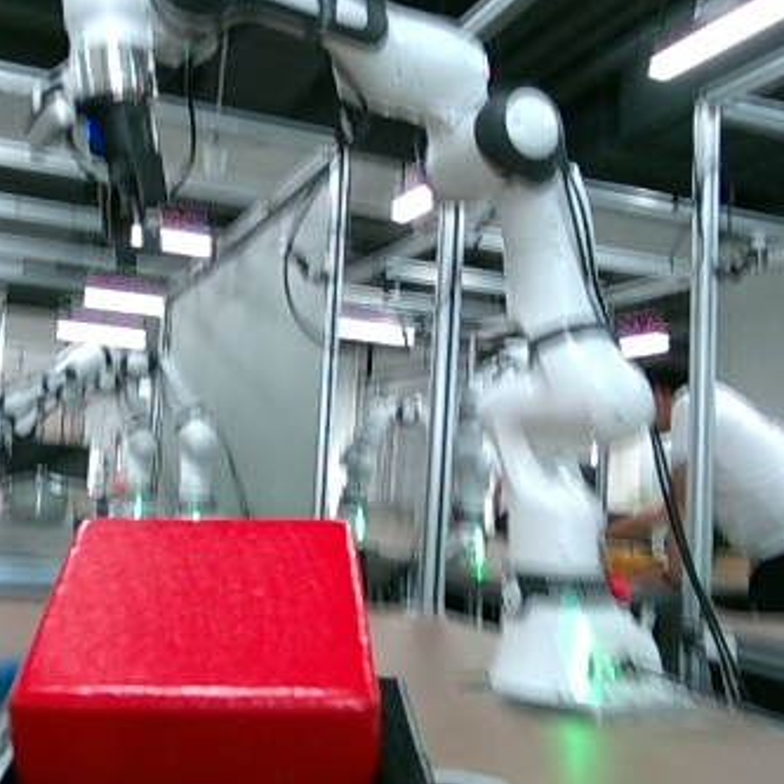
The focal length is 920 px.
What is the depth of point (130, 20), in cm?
99.9
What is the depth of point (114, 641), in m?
0.127
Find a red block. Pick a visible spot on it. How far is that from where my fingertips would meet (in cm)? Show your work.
Where the fingertips would meet: at (206, 724), depth ≈ 16.4 cm
Red block: at (196, 709), depth ≈ 11.6 cm
Forward = object depth - fingertip depth = 11.6 - 16.4 = -4.8 cm
Right of the fingertips ≈ 0.2 cm
Down from the fingertips ≈ -2.0 cm
Total distance = √(forward² + right² + down²) = √((-4.8)² + 0.2² + (-2.0)²) = 5.2 cm
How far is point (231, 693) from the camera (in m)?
0.117
